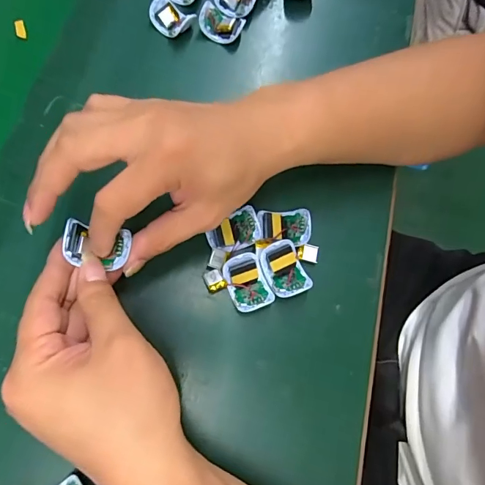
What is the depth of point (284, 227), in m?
0.32
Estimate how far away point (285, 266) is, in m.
0.31
